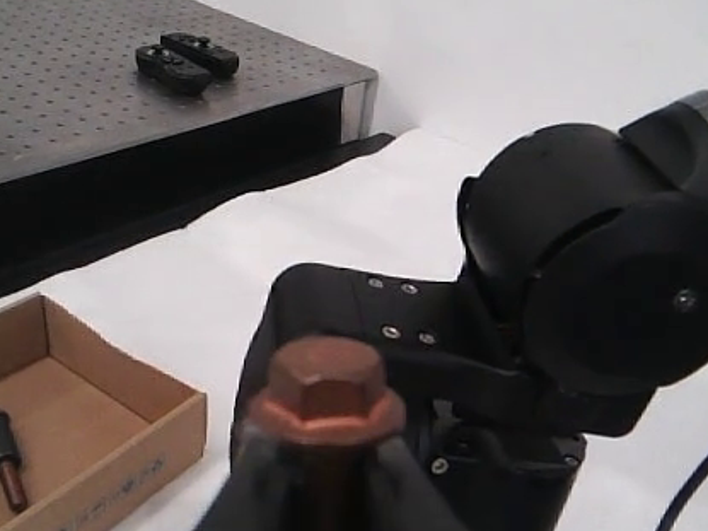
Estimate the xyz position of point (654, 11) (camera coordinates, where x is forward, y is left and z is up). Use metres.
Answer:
(0.785, -0.271, 0.230)

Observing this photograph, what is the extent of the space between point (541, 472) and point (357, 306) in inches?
2.86

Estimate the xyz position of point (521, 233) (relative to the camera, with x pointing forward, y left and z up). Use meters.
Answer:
(0.245, -0.048, 0.009)

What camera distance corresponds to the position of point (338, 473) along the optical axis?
0.332 feet

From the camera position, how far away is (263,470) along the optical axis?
4.03 inches

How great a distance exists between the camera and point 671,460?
1.871 ft

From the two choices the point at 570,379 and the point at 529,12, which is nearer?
the point at 570,379

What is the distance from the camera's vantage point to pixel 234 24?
110.0 cm

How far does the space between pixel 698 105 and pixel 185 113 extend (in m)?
0.64

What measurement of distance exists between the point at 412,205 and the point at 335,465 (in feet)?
2.47

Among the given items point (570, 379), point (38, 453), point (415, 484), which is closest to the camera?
point (415, 484)

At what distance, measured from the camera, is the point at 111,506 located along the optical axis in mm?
441

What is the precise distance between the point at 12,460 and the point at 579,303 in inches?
14.09

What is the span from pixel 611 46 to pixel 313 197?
317 millimetres

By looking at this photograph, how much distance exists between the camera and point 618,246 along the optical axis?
0.23m

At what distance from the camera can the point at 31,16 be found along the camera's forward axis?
3.314 feet

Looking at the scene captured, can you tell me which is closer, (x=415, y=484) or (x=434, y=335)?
(x=415, y=484)

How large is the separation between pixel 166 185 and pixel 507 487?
609 mm

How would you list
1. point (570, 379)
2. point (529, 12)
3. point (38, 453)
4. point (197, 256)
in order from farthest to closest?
point (529, 12) → point (197, 256) → point (38, 453) → point (570, 379)

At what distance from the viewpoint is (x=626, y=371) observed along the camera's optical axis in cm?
24.3

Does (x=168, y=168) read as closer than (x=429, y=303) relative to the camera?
No

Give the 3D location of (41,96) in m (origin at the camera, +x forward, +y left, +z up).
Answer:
(0.810, 0.303, 0.164)

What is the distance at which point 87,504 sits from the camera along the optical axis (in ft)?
1.38
